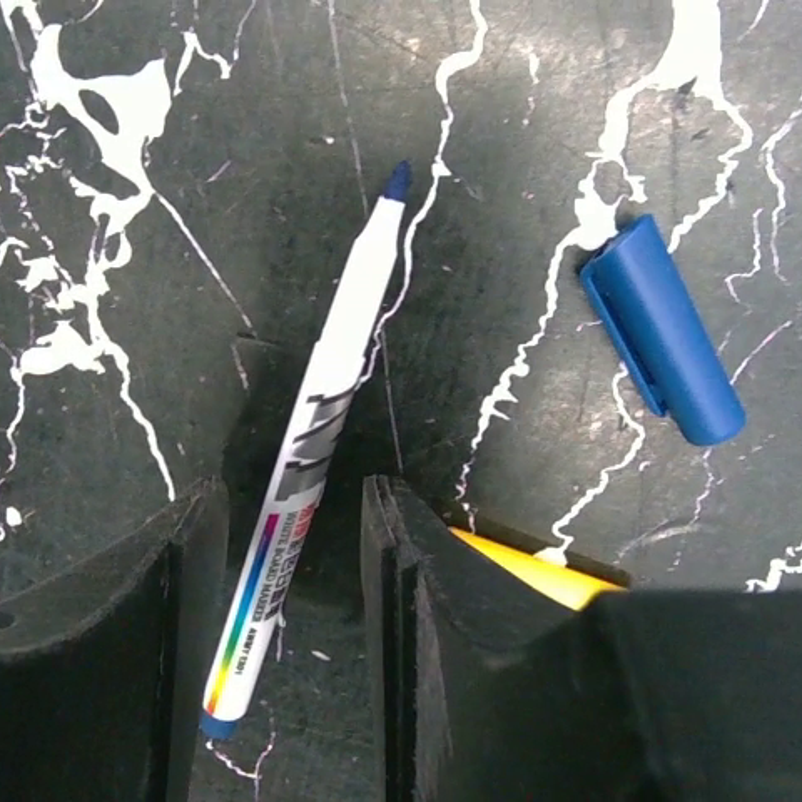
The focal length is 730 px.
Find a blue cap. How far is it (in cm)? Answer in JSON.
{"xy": [630, 276], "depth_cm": 12.0}
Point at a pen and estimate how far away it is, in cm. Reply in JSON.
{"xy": [340, 351], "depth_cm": 13.7}
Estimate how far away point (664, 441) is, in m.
0.14
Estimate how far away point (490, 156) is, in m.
0.13
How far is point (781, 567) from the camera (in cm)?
14.3
